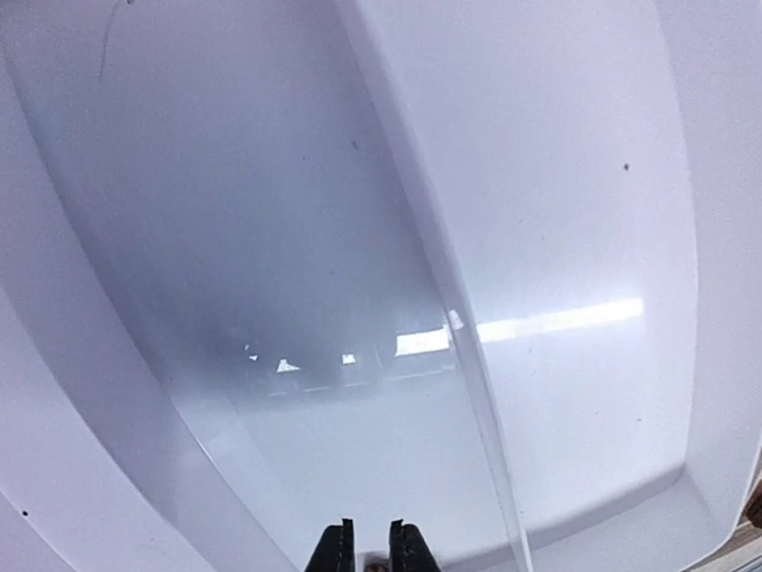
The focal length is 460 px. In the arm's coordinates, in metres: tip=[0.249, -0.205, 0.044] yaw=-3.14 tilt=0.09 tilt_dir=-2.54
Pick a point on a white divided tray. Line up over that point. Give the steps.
White divided tray: pixel (302, 267)
Where the gripper would land: (359, 441)
Error right in the picture ≈ -0.012 m
Error up in the picture ≈ 0.052 m
Picture right, in the arm's axes = (cos(yaw), sin(yaw)) = (cos(-3.14), sin(-3.14)) = (-1.000, -0.002)
Picture up, in the arm's axes = (-sin(yaw), cos(yaw)) = (0.002, -1.000)
Move = error right × picture right + error up × picture up = -0.012 × (-1.000, -0.002) + 0.052 × (0.002, -1.000) = (0.012, -0.052) m
Goal = tip + move = (0.249, -0.205) + (0.012, -0.052) = (0.261, -0.257) m
Length of the move = √(0.012² + (-0.052)²) = 0.053 m
Lined up already (within 0.02 m)? 0.053 ≥ 0.02, so no
